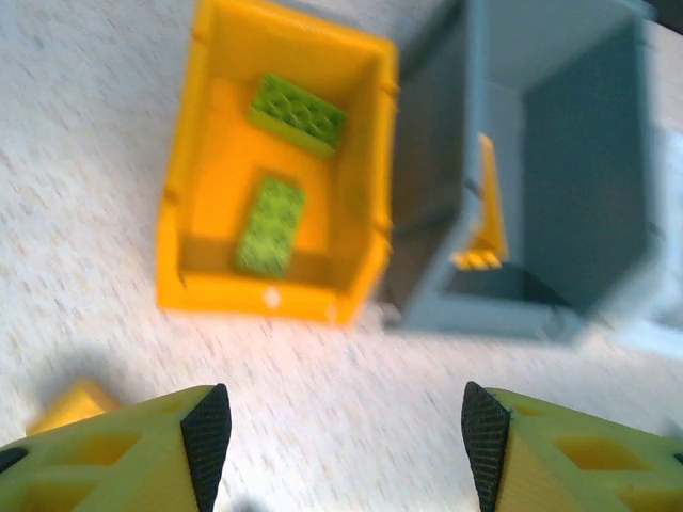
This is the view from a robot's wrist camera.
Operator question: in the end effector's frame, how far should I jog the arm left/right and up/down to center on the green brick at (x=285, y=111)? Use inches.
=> Left by 1.7 inches, up by 1.2 inches.
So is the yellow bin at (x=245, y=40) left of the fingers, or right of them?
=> Left.
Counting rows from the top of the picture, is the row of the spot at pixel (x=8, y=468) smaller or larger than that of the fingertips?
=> Larger.
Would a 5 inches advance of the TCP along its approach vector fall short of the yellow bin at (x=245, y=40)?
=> Yes.
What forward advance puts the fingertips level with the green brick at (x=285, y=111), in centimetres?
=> 23.2 centimetres.
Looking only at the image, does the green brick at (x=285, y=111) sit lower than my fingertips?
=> No.
